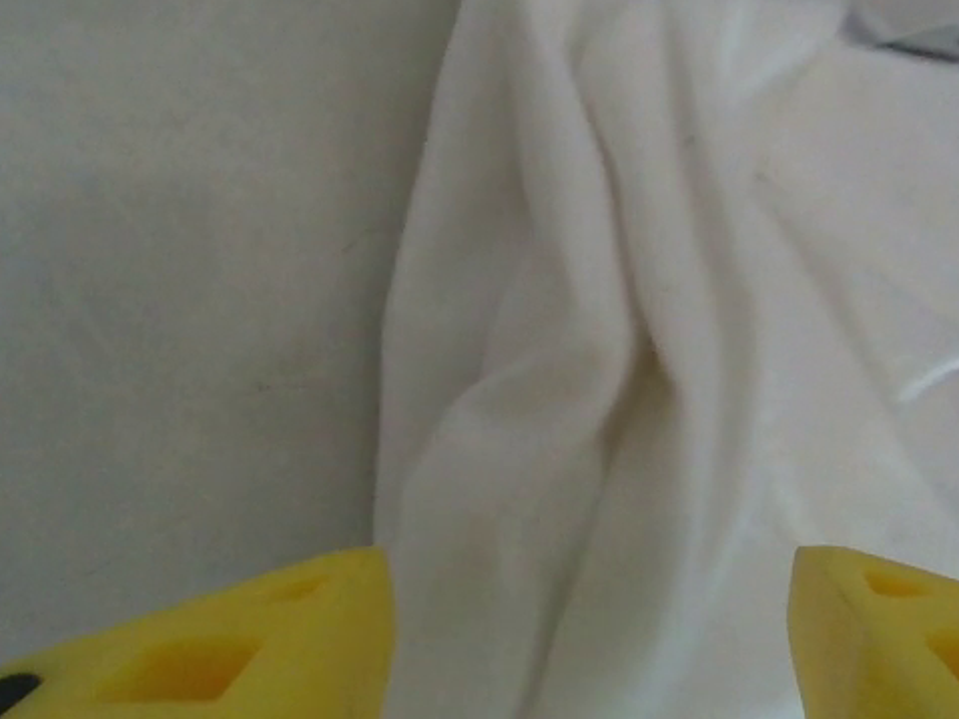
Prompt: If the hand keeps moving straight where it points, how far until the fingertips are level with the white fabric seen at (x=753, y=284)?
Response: Looks like 0.046 m.

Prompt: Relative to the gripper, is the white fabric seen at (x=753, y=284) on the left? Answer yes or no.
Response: No

